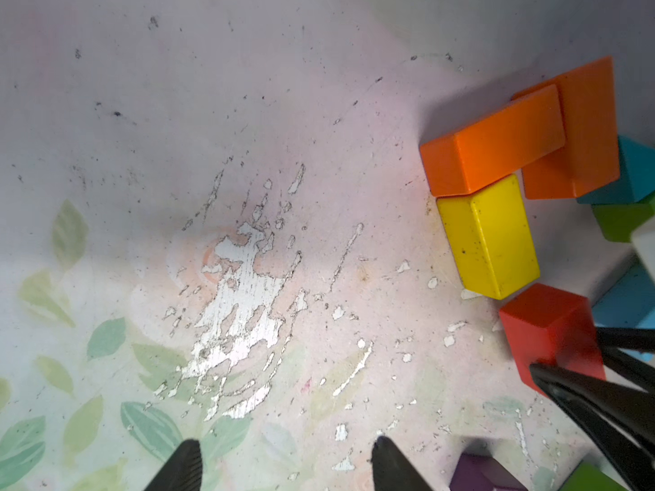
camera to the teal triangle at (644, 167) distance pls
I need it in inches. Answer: Its depth is about 6.6 in.
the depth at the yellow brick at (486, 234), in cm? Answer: About 16.0 cm from the camera.
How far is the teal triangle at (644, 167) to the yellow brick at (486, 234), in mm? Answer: Estimated: 99 mm.
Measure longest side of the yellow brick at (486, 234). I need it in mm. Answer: Best guess, 58 mm.
